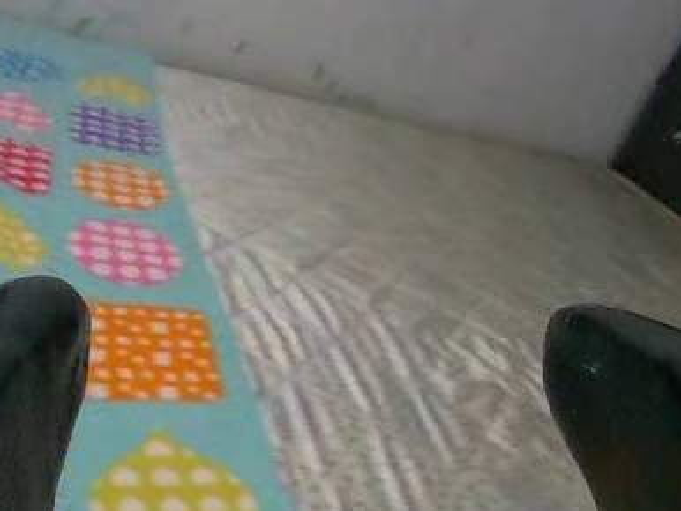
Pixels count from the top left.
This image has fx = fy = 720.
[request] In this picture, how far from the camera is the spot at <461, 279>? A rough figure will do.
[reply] 100 cm.
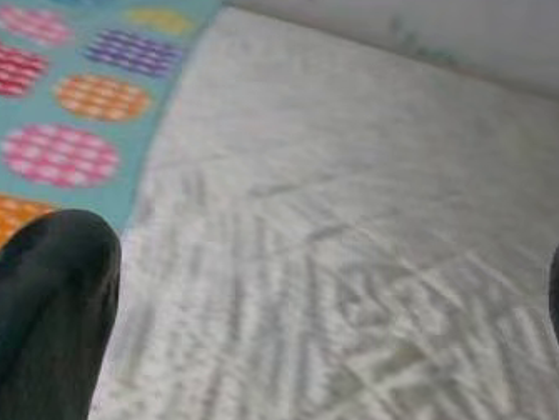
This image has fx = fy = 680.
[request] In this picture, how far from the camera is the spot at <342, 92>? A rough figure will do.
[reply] 112 cm.
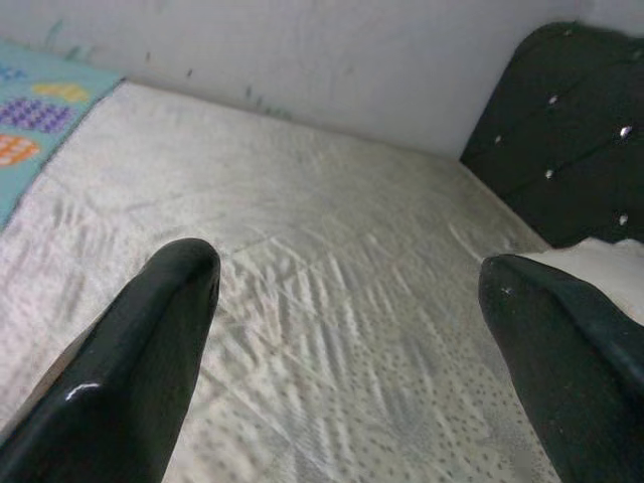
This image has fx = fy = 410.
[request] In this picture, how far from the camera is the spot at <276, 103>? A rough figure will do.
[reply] 131 cm.
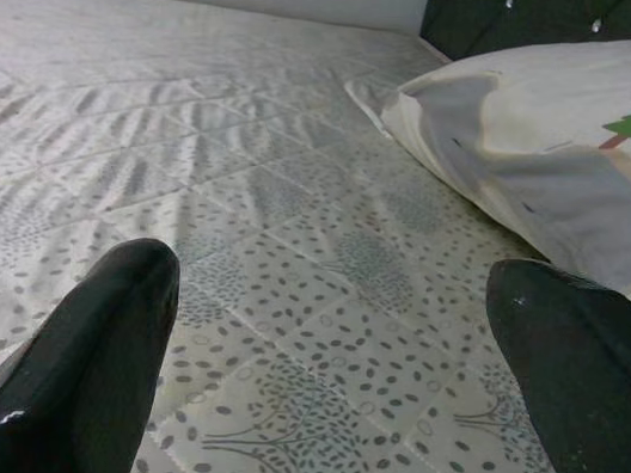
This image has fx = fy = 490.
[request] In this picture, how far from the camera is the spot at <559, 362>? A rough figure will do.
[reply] 8 cm.
